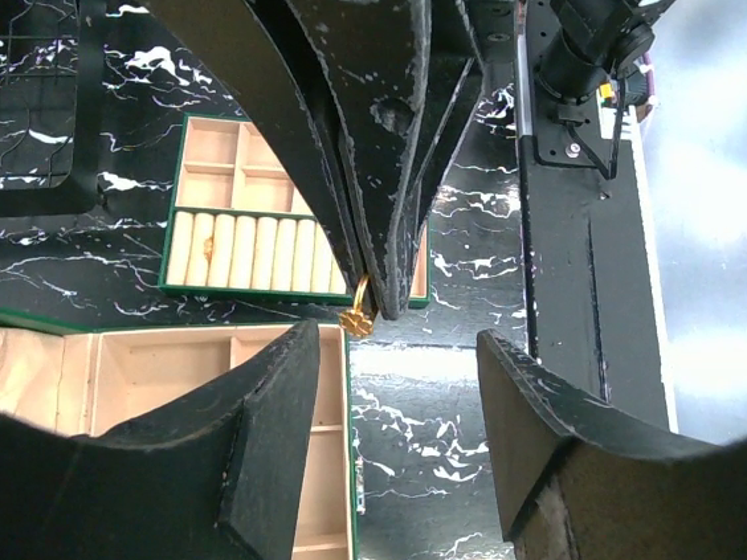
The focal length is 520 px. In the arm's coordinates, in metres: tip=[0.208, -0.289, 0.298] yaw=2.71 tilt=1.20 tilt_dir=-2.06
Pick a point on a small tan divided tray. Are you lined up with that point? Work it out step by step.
Small tan divided tray: at (80, 383)
Going straight down, the gripper lands at: (354, 404)
Offset right in the image ≈ -0.180 m
Offset up in the image ≈ 0.009 m
Image right, in the arm's axes = (cos(yaw), sin(yaw)) = (cos(2.71), sin(2.71)) = (-0.908, 0.418)
Image up, in the arm's axes = (-sin(yaw), cos(yaw)) = (-0.418, -0.908)
Move = offset right × image right + offset up × image up = -0.180 × (-0.908, 0.418) + 0.009 × (-0.418, -0.908) = (0.160, -0.083) m
New position = tip + move = (0.208, -0.289) + (0.160, -0.083) = (0.368, -0.372) m
Distance to move = √(0.160² + (-0.083)²) = 0.180 m
Lined up (within 0.02 m)? 0.180 ≥ 0.02, so no
